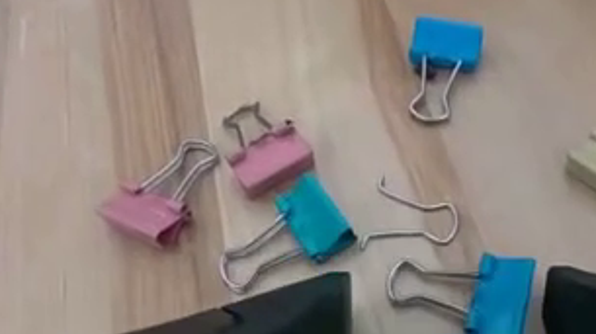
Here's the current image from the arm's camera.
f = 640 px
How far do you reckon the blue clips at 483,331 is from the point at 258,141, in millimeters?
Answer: Roughly 59 mm.
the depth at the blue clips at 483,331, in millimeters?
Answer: Roughly 102 mm.
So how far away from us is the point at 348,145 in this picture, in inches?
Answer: Roughly 5.2 in.
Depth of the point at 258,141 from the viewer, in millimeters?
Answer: Roughly 132 mm.
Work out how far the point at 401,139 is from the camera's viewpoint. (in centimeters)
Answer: Roughly 13.1 cm.
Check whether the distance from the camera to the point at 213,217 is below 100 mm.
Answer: No.
